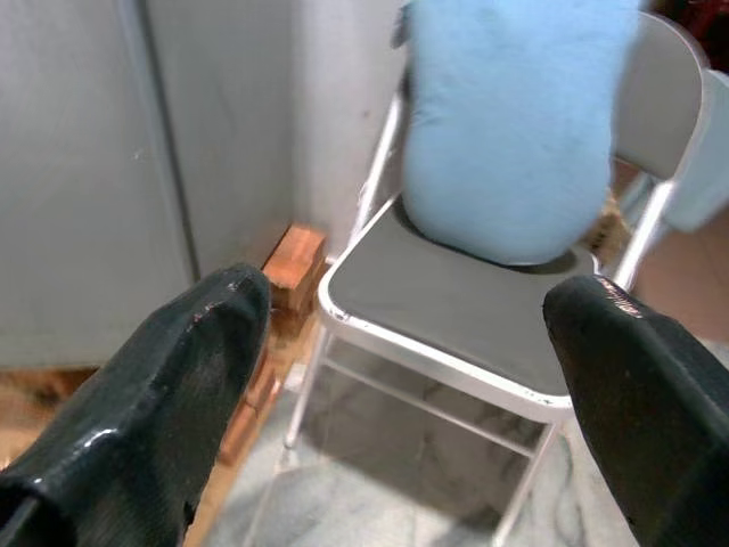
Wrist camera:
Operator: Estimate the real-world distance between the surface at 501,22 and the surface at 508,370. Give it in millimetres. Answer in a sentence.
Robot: Measured in 3D, the distance from the surface at 501,22 to the surface at 508,370 is 435 millimetres.
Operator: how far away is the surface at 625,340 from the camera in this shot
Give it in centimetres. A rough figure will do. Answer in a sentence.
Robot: The distance between the lens and the surface at 625,340 is 7 centimetres.
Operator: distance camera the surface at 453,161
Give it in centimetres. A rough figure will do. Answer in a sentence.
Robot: The z-distance from the camera to the surface at 453,161 is 64 centimetres.
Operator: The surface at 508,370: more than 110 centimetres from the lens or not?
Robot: no
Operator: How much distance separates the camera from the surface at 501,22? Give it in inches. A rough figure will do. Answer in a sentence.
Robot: The depth of the surface at 501,22 is 23 inches.
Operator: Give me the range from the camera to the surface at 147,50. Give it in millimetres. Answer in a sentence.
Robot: Measured from the camera, the surface at 147,50 is 443 millimetres away.
